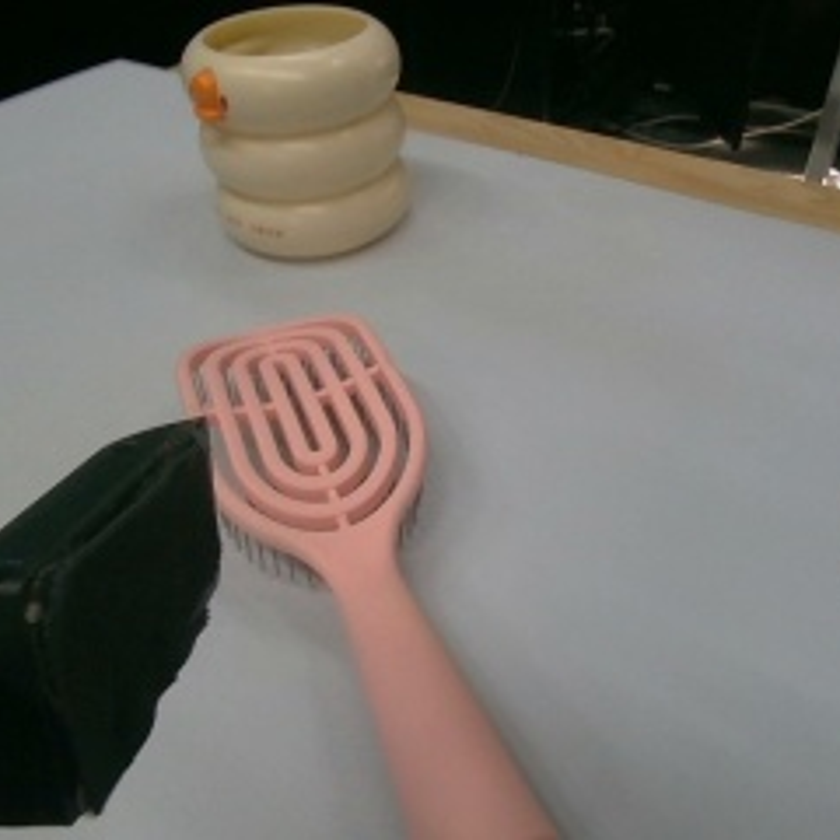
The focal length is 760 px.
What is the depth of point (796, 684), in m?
0.210
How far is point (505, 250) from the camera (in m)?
0.390
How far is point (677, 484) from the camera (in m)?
0.267
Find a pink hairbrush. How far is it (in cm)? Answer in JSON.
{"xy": [295, 390], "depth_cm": 26.4}
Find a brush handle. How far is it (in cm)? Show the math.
Pixel: (467, 796)
Edge pixels: (385, 750), (475, 696)
Size in pixels = sqrt((475 - 385)**2 + (750 - 696)**2) = 105 px
Physical size ~ 2.5 cm
Depth = focal length * physical size / size in pixels = 760 * 2.5 / 105 = 18.1 cm
